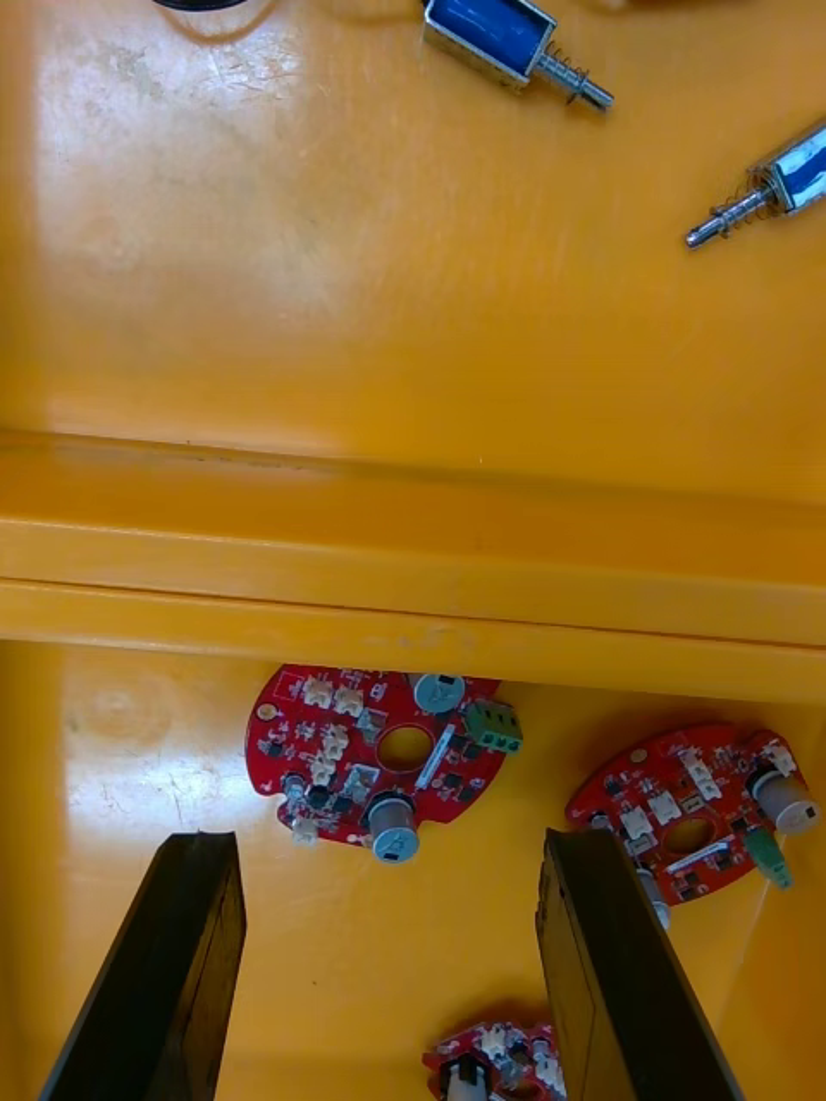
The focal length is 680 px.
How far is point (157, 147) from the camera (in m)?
0.184
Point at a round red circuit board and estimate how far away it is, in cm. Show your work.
Location: (314, 731)
Opposite edges: (246, 748), (498, 768)
Size in the image = √((498 - 246)² + (768 - 748)²) = 253 px
Physical size ≈ 8.9 cm
Depth = focal length × physical size / size in the image = 680 × 8.9 / 253 = 23.9 cm
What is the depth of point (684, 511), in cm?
20.0
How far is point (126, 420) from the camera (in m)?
0.206
